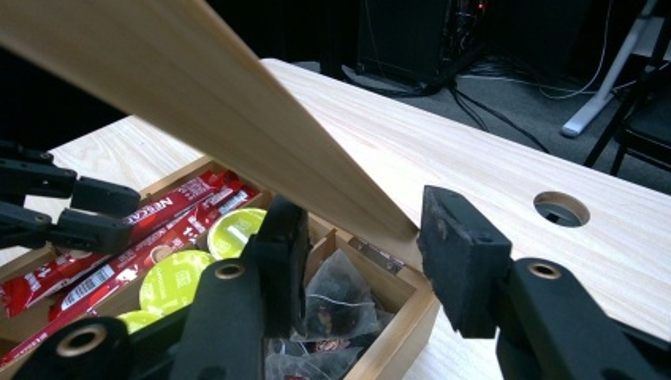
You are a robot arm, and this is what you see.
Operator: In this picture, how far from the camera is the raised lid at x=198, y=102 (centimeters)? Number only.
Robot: 4.7
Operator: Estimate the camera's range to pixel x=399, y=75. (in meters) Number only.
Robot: 1.746
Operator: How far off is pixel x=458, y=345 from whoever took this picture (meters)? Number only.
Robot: 0.250
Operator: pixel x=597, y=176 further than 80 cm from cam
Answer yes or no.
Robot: No
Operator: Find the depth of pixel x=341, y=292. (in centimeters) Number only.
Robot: 20.4
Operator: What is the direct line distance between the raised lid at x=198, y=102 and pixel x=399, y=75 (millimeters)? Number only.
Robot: 1826
